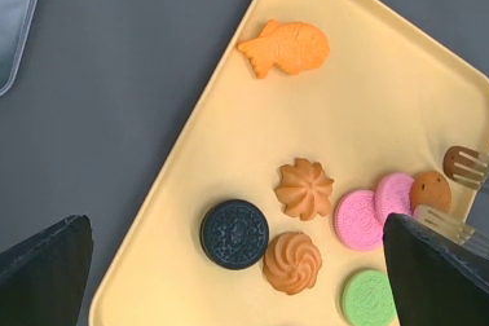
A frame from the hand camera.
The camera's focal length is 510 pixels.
Copying the photo's arrangement of the speckled orange cookie at pixel column 431, row 190 and the pink cookie at pixel column 357, row 225 onto a shelf, which side would the pink cookie at pixel column 357, row 225 occupy, left or right?
Left.
If a wiper moved leftward across the whole photo, which would it pass later, the pink cookie at pixel column 357, row 225 or the black cookie at pixel column 233, row 227?
The black cookie.
When the black cookie at pixel column 233, row 227 is spotted before the speckled orange cookie at pixel column 431, row 190 during a straight side-to-side glance across the photo, toward which side, right or left, is the glance moving?
Right.
